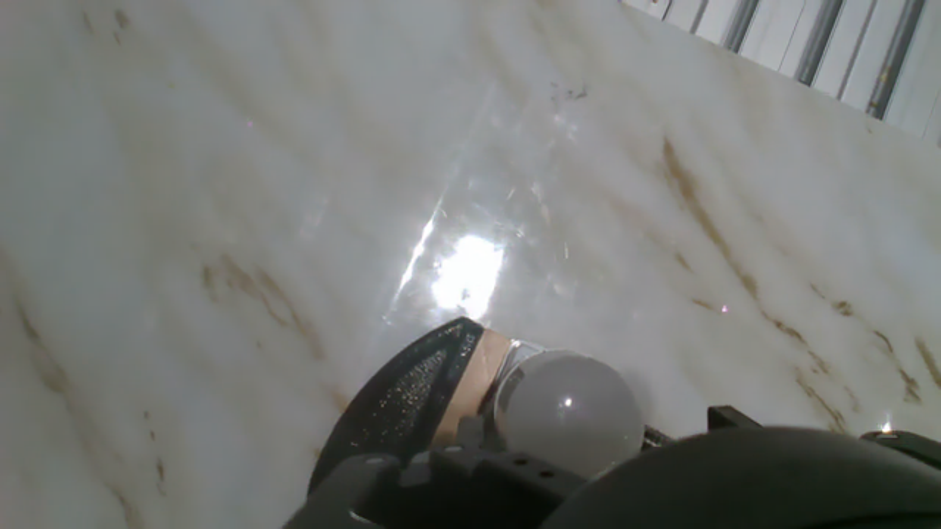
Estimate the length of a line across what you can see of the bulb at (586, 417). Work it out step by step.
True size ≈ 5.5 cm
Opposite edges: (500, 386), (641, 437)
Size in the image = √((641 − 500)² + (437 − 386)²) = 150 px
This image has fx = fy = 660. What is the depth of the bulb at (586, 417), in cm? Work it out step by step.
Distance = focal length × true size / size in the image = 660 × 5.5 / 150 = 24.2 cm
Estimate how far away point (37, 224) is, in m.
0.33
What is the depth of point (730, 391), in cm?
34.6
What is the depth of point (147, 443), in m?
0.32
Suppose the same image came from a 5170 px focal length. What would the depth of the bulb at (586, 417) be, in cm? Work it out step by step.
Distance = focal length × true size / size in the image = 5170 × 5.5 / 150 = 189.6 cm
